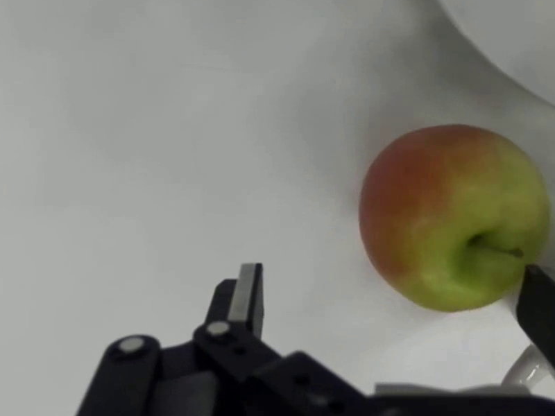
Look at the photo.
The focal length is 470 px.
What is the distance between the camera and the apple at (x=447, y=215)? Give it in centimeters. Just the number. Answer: 14.8
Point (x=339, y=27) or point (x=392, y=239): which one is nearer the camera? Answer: point (x=392, y=239)
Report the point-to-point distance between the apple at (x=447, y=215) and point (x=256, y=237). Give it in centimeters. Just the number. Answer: 9.4
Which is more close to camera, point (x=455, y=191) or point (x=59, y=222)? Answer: point (x=455, y=191)
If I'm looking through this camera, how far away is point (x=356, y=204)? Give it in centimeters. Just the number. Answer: 21.3
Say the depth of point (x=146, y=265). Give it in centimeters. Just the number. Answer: 21.7
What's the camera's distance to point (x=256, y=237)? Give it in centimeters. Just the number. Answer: 21.6
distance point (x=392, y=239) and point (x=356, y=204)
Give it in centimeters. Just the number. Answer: 5.8
